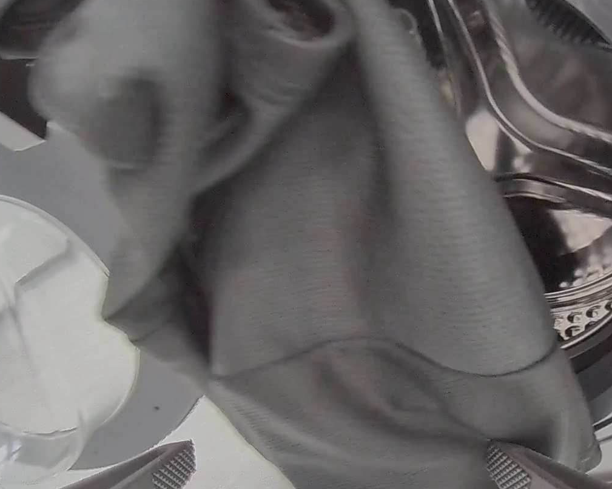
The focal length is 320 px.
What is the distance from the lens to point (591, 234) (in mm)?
312

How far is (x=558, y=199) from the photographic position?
12.33 inches

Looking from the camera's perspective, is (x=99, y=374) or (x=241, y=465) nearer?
(x=99, y=374)

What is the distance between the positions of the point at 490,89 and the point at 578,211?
0.601 feet

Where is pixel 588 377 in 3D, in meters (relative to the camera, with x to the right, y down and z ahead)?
(0.164, 0.073, 0.131)

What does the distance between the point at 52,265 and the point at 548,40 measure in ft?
1.778

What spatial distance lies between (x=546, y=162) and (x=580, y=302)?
0.638ft

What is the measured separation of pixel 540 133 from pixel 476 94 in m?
0.085

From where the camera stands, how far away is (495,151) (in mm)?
333

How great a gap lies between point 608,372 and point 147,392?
1.337 feet

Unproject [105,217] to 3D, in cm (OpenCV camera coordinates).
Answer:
(-17.3, -2.7, 25.1)

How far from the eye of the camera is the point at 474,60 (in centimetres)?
31.1

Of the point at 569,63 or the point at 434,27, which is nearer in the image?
the point at 569,63

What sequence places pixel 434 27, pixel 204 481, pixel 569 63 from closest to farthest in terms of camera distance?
pixel 569 63
pixel 434 27
pixel 204 481

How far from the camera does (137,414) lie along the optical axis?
31.4cm

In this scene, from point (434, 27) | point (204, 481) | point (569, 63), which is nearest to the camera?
point (569, 63)

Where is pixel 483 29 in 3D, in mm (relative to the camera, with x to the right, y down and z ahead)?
(195, -253, 295)

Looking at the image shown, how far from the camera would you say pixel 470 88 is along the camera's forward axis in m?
0.324

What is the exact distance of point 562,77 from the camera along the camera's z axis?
0.849ft

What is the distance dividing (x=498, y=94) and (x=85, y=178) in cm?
41.9

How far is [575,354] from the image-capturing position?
6.48 inches

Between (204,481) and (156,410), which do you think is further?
(204,481)

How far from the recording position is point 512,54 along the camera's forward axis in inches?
11.19
